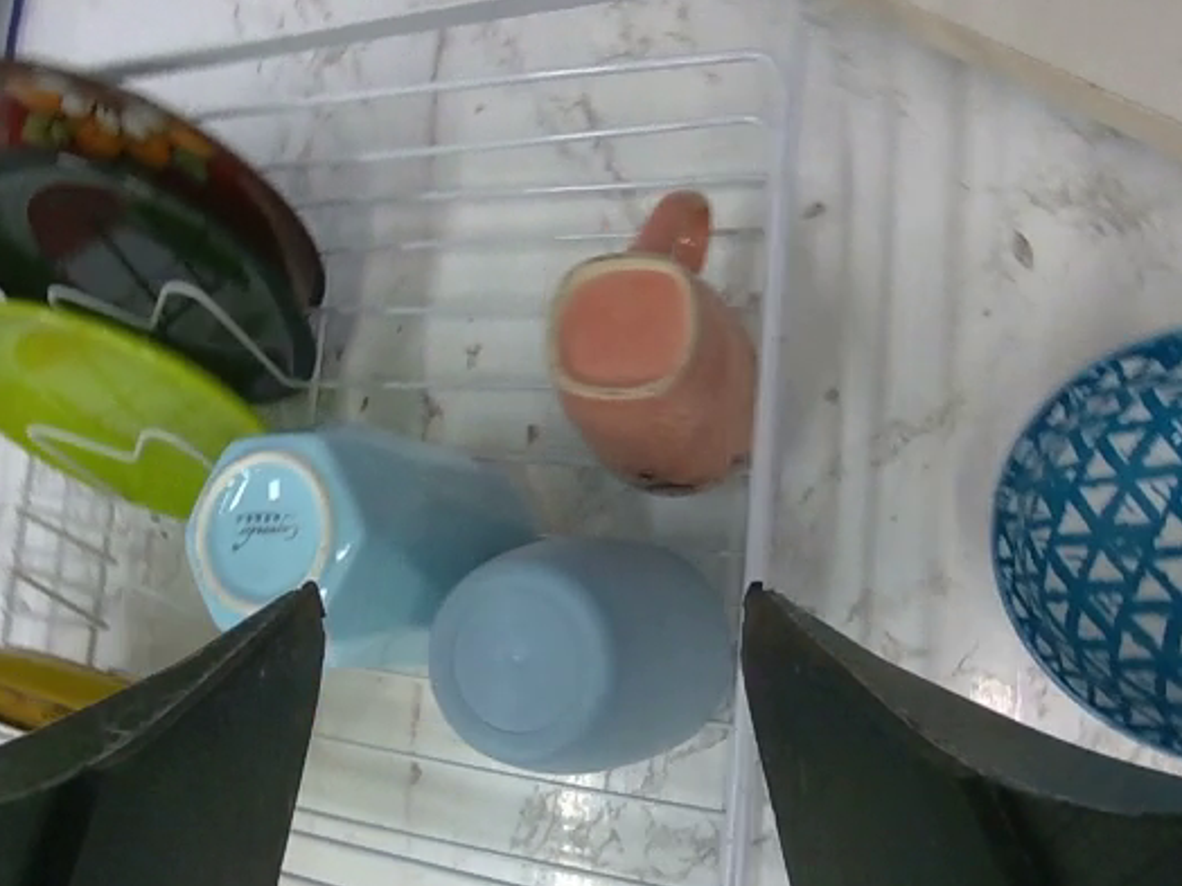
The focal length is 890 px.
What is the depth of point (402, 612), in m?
0.258
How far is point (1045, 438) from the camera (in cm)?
25.4
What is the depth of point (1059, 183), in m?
0.303
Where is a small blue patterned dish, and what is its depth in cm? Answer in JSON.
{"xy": [1156, 544], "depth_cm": 27.5}
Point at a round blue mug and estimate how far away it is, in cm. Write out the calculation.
Location: (580, 654)
Edge pixels: (579, 539), (579, 772)
Apparent size = 772 - 539 = 233 px
Real size: about 6.1 cm
Depth = focal length * real size / apparent size = 890 * 6.1 / 233 = 23.3 cm
